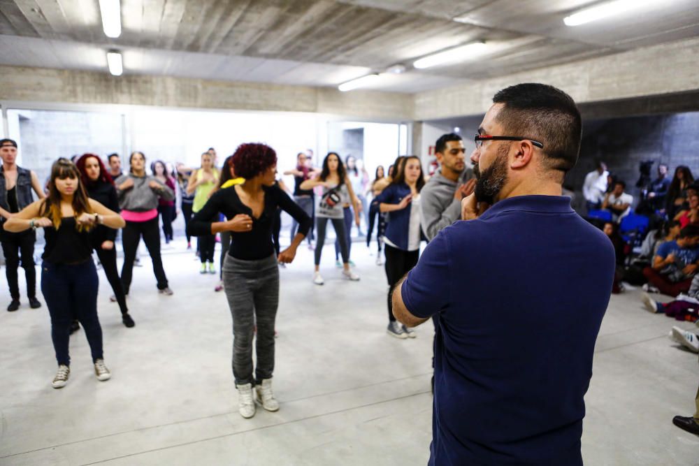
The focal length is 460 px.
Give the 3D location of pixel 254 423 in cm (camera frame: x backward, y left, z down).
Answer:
(-296, 61, 122)

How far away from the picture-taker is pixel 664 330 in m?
4.81

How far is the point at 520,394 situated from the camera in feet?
3.38

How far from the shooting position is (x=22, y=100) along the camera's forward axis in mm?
7340

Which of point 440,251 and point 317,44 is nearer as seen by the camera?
point 440,251

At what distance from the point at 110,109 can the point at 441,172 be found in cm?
679

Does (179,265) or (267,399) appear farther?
(179,265)

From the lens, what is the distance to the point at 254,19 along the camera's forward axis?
489 centimetres

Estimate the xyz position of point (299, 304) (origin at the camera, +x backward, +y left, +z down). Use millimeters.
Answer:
(-5488, 593, 855)

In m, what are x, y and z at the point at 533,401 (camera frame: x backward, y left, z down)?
(-1.04, -0.41, 0.38)

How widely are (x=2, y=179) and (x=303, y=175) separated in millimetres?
4127

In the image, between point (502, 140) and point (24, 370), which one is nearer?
point (502, 140)

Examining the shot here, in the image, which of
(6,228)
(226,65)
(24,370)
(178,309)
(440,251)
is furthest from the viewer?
(226,65)

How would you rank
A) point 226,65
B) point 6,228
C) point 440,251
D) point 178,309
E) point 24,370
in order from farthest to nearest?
point 226,65
point 178,309
point 24,370
point 6,228
point 440,251

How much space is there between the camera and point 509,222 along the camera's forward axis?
1.02 m

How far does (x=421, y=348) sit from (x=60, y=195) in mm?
3185

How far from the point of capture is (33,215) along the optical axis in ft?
10.9

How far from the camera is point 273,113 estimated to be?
911cm

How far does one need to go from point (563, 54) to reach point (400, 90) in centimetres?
395

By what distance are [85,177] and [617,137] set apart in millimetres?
12656

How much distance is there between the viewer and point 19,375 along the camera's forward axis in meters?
3.60

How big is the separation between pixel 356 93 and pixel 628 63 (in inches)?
203

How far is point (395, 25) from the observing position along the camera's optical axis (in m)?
5.04
